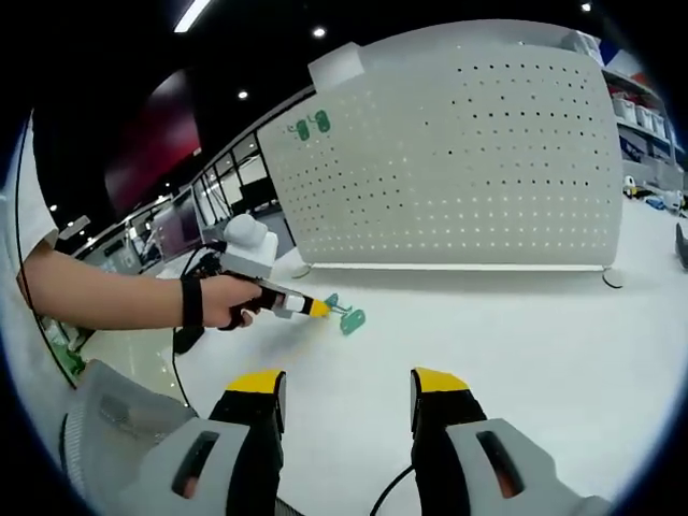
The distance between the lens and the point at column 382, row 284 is 41.5 cm.
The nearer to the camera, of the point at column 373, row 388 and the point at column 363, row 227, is the point at column 373, row 388.
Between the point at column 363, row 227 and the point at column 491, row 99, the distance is 33.2 cm.
